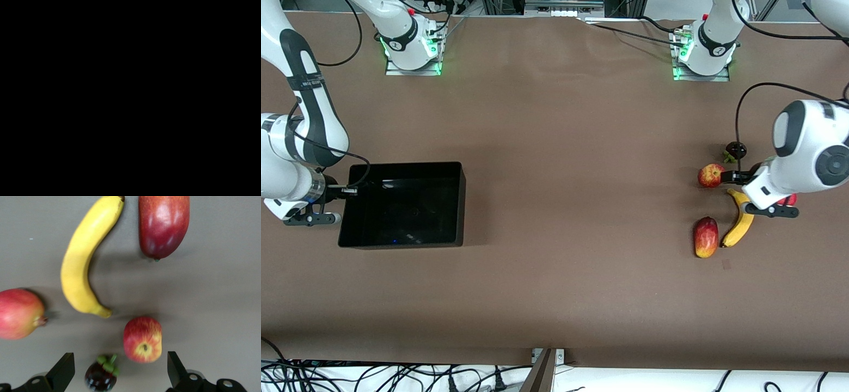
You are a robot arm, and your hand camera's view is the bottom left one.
- Which one, up or down in the camera frame, makes the tool point straight at the small dark mangosteen located at [101, 376]?
[A] down [B] up
- A
- Which one, up or down in the camera frame, makes the tool point straight at the pinkish-red fruit located at [18, 313]?
[A] up [B] down
- A
- How far past the fingertips, in the pointing direction, is the small dark mangosteen located at [101, 376]?
[A] 120 millimeters [B] 206 millimeters
- A
- Range to the pinkish-red fruit located at [18, 313]?
[A] 555 millimeters [B] 144 millimeters [C] 354 millimeters [D] 226 millimeters
- D
- Is the target, the pinkish-red fruit located at [18, 313], left or right of where the fingers are?
[A] right [B] left
- B
- You're trying to reach the small dark mangosteen located at [101, 376]. Move left or right?
[A] left [B] right
- A
